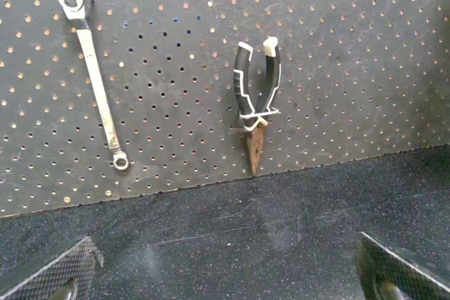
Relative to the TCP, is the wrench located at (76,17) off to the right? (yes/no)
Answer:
No.
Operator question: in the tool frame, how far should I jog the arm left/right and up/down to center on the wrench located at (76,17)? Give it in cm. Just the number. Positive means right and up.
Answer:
-14.6, +7.4
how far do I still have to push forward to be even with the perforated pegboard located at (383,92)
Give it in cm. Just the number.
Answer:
30.1
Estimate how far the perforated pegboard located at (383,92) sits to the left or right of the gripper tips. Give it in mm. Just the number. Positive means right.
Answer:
+203
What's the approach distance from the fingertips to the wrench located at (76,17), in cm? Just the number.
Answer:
20.1
